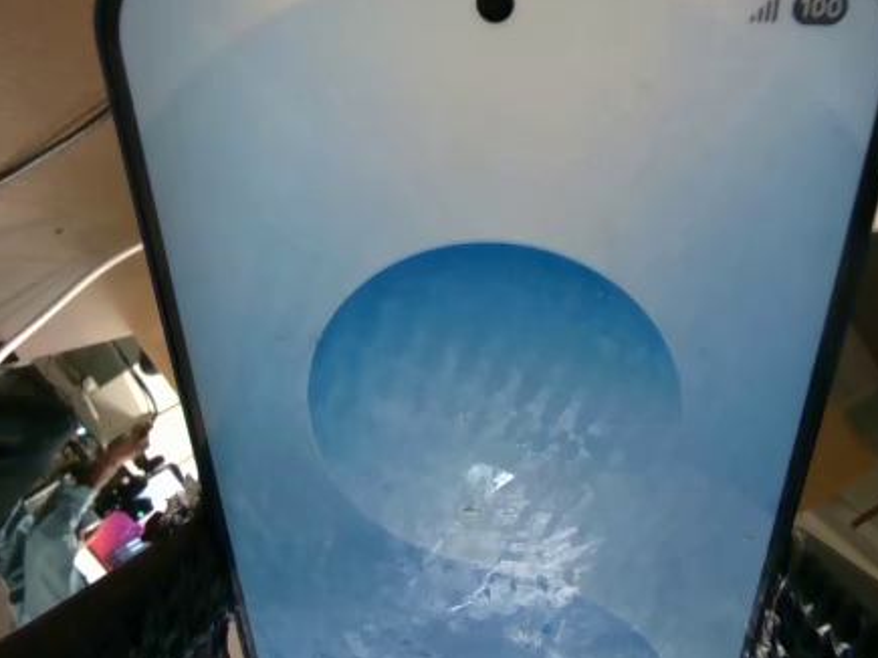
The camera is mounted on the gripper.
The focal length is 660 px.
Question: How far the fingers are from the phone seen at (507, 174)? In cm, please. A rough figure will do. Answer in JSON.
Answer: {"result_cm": 6}

